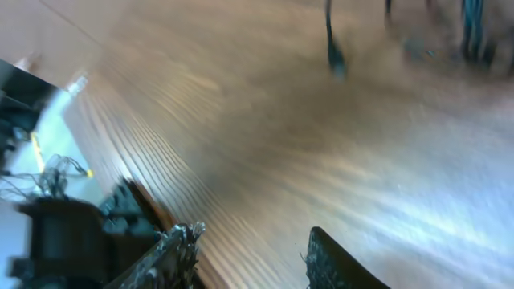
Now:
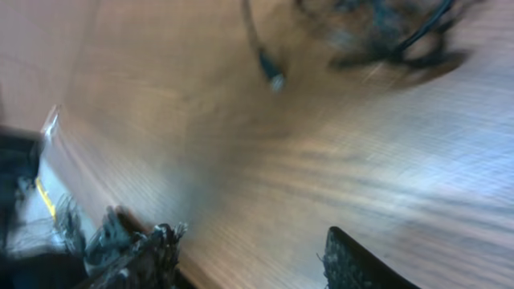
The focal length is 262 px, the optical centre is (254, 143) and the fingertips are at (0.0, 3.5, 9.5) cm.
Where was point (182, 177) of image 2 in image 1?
[202, 164]
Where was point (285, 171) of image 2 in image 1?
[310, 182]
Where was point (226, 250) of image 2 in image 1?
[235, 244]
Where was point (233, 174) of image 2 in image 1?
[256, 173]
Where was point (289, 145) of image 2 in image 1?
[319, 159]
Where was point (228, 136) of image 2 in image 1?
[259, 137]
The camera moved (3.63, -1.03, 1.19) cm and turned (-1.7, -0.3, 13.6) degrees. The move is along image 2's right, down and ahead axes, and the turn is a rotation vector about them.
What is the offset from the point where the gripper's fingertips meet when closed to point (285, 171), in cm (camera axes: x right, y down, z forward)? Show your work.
Same point in image 1: (310, 182)
Lens distortion: small
With the camera's turn undone = (310, 182) rotated by (1.7, 0.3, -13.6) degrees = (318, 160)
Parallax in x = 318 - 285 = 33 px
Pixels from centre = 318 - 254 = 64 px
Depth = (focal length × move right - pixels from centre × move ahead) / parallax = (262 × 3.63 - 64 × 1.19) / 33 = (951.06 - 76.16) / 33 = 874.9 / 33 = 26.5 cm
Right of the camera = (x - centre x) × depth / focal length = (285 - 254) × 26.5 / 262 = 3.1 cm
Down from the camera = (y - centre y) × depth / focal length = (171 - 143) × 26.5 / 262 = 2.8 cm
From the fingertips = (right, down, depth) - fingertips = (3.1, 2.8, 26.5) - (0.0, 3.5, 9.5) = (3.1, -0.7, 17.0) cm
Between the fingers? no
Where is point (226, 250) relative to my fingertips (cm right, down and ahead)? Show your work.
Same point in image 1: (235, 244)
Lens distortion: small
With the camera's turn undone = (235, 244) rotated by (1.7, 0.3, -13.6) degrees = (260, 237)
Parallax in x = 260 - 226 = 34 px
Pixels from centre = 260 - 254 = 6 px
Depth = (focal length × move right - pixels from centre × move ahead) / parallax = (262 × 3.63 - 6 × 1.19) / 34 = (951.06 - 7.14) / 34 = 943.92 / 34 = 27.8 cm
Right of the camera = (x - centre x) × depth / focal length = (226 - 254) × 27.8 / 262 = -3.0 cm
Down from the camera = (y - centre y) × depth / focal length = (250 - 143) × 27.8 / 262 = 11.4 cm
From the fingertips = (right, down, depth) - fingertips = (-3.0, 11.4, 27.8) - (0.0, 3.5, 9.5) = (-3.0, 7.9, 18.3) cm
Between the fingers? no
